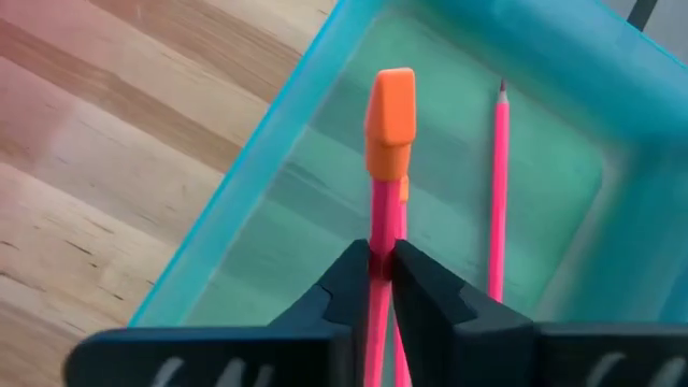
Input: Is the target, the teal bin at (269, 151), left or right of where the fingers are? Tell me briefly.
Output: In this image, the teal bin at (269, 151) sits on the gripper's left.
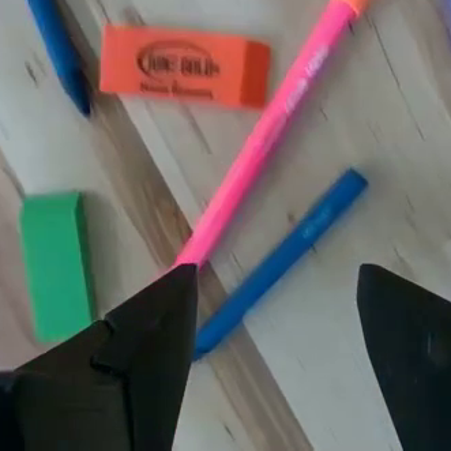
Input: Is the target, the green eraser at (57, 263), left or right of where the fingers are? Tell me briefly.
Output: In this image, the green eraser at (57, 263) sits on the gripper's left.
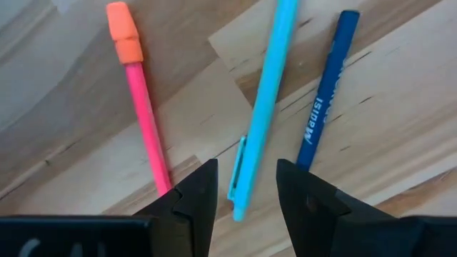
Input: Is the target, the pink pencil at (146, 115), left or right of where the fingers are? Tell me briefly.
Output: In this image, the pink pencil at (146, 115) sits on the gripper's left.
